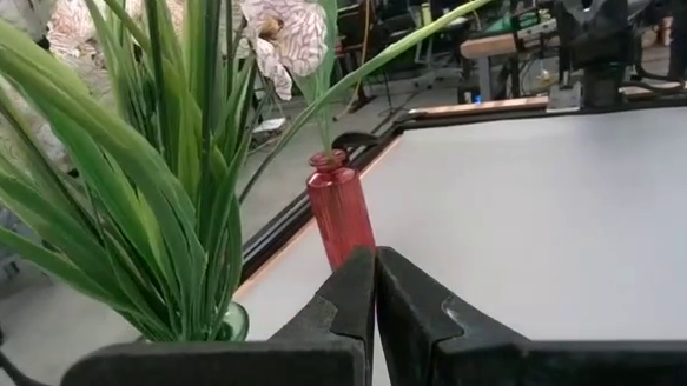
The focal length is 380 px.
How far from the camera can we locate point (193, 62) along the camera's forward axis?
10.3cm

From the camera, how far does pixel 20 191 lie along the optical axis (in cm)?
10.0

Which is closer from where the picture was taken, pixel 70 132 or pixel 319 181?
pixel 70 132

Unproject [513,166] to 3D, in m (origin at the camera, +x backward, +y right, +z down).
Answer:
(-0.541, 0.239, -0.037)

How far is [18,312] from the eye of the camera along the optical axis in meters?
2.326

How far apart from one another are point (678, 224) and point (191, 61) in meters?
0.439

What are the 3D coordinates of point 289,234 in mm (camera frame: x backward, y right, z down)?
(-510, -73, 56)

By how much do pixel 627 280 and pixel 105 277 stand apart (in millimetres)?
364

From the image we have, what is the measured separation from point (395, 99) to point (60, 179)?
15.326 ft

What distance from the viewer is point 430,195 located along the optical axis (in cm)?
52.5

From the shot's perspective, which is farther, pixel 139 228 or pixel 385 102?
pixel 385 102

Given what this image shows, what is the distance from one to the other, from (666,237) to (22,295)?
334.9cm

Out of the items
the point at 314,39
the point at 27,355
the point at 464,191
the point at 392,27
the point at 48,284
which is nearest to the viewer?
the point at 314,39

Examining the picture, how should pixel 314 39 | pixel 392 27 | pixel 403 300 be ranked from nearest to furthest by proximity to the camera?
pixel 403 300 → pixel 314 39 → pixel 392 27

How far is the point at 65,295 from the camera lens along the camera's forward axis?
2.369m

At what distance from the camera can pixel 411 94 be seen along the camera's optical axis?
4.617m

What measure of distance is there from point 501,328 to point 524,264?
331 millimetres

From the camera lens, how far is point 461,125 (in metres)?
0.760

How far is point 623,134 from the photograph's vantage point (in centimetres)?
54.7

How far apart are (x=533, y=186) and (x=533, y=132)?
19.9cm

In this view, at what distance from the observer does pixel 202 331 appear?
129mm

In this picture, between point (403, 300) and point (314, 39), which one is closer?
point (403, 300)

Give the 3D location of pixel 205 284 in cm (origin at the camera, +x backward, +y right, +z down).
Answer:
(-12.4, -4.5, 3.0)
